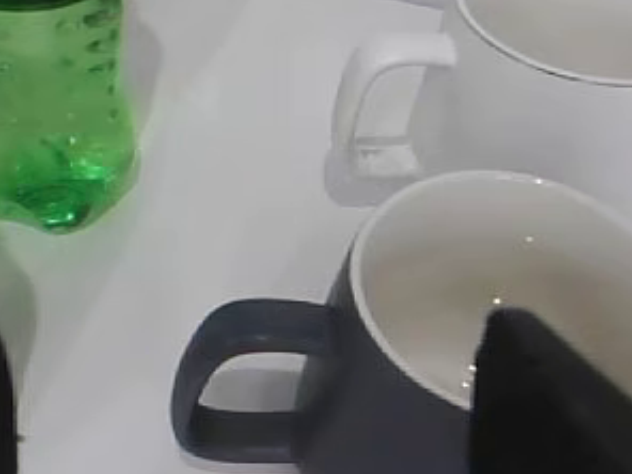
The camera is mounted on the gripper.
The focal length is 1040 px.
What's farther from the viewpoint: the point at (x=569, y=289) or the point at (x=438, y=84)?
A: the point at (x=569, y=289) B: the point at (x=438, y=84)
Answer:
B
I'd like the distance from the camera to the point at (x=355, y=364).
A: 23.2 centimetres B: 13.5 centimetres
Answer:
A
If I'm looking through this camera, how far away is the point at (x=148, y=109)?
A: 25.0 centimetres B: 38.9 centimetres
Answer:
B
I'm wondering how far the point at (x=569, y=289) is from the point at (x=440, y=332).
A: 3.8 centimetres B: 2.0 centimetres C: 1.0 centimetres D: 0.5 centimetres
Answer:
A
